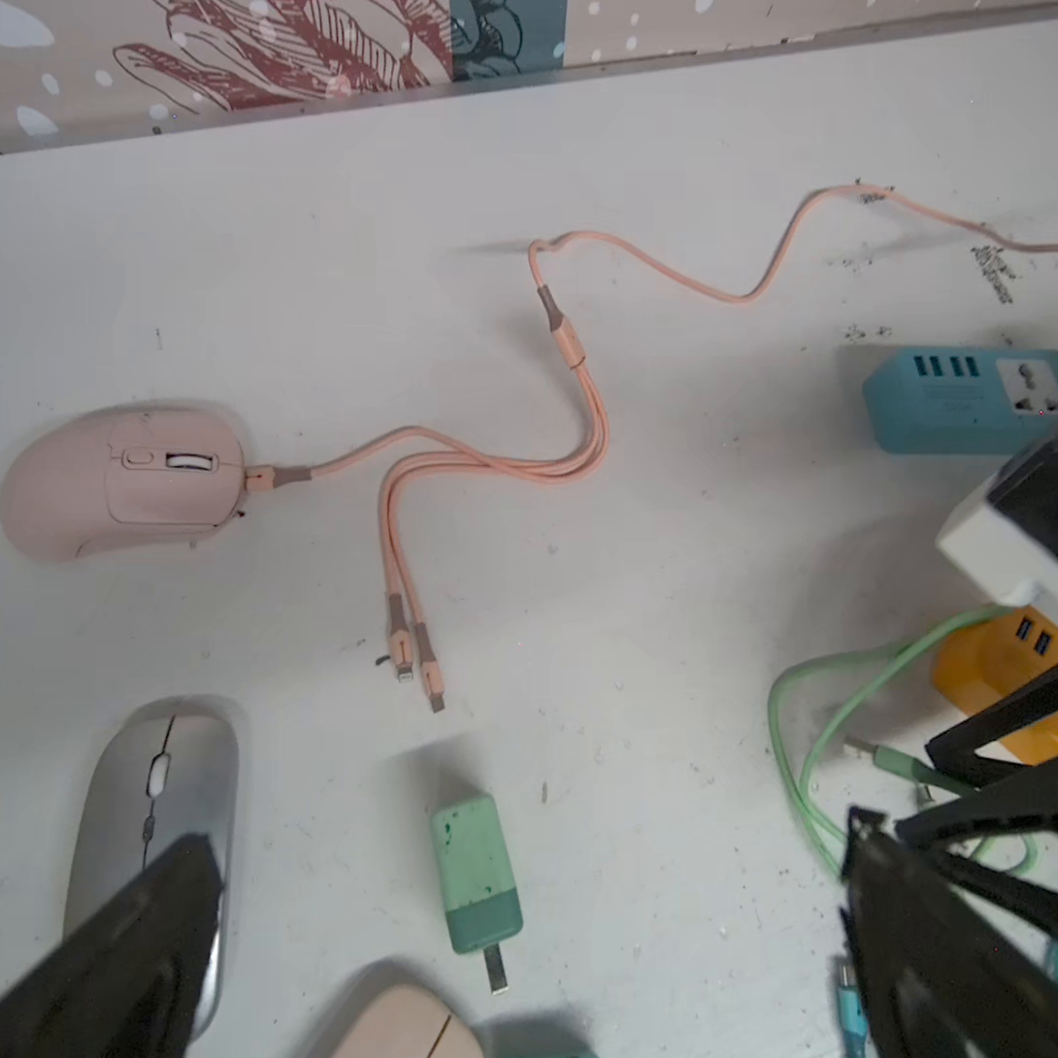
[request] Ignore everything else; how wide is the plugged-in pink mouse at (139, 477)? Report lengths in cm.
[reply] about 5.8 cm
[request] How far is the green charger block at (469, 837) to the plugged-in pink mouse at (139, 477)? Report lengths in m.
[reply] about 0.203 m
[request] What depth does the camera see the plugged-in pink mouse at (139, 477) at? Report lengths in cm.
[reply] about 29.2 cm
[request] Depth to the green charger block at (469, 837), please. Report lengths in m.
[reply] about 0.244 m
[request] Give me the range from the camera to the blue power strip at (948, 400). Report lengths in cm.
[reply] about 35.8 cm
